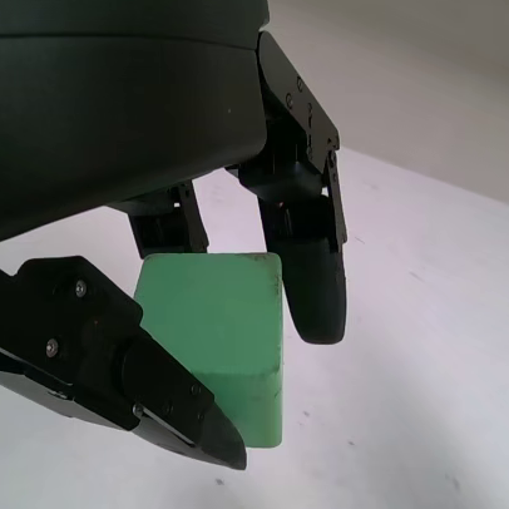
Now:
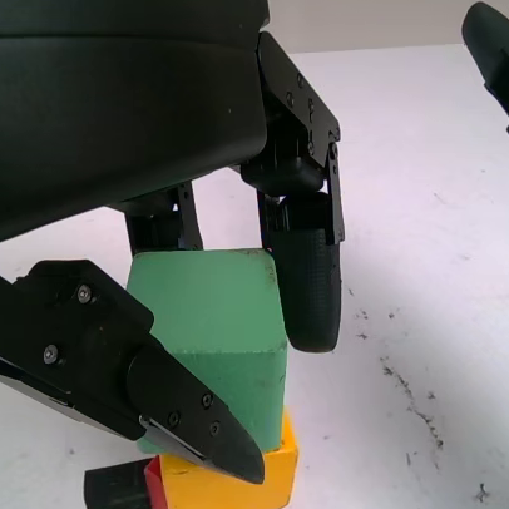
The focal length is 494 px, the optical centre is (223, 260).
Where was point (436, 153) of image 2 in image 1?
out of view
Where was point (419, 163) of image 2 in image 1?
out of view
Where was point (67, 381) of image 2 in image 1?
on the gripper
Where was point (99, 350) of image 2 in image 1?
on the gripper
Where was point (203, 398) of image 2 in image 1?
on the gripper
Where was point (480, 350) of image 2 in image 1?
out of view
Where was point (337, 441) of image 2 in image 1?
out of view
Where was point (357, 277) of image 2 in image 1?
[450, 461]
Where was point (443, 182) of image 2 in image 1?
out of view
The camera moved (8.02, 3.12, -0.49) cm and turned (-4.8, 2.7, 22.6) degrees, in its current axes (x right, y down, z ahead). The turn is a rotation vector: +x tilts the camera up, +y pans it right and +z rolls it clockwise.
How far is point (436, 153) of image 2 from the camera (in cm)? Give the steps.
Same point in image 1: out of view, so can't triangulate
Depth ≈ 50.1 cm
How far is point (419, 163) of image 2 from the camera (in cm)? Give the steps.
Same point in image 1: out of view, so can't triangulate
Depth ≈ 48.5 cm
